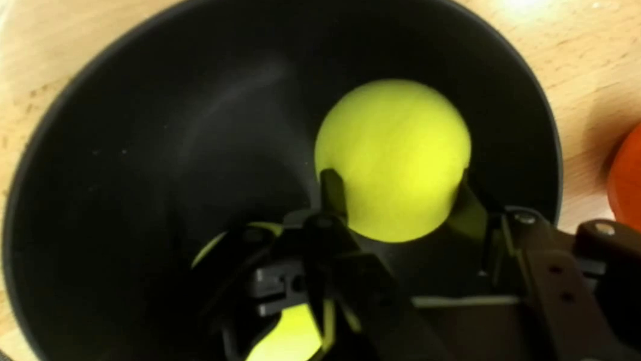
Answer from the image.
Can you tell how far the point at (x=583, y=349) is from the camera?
Approximately 7.1 cm.
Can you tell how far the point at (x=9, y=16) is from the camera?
Approximately 14.1 cm.
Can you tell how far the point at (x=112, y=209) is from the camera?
Approximately 15.8 cm.
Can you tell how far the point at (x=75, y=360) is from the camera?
Approximately 14.1 cm.
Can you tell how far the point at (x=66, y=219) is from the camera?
Approximately 14.3 cm.
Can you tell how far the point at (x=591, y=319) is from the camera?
Approximately 7.7 cm.
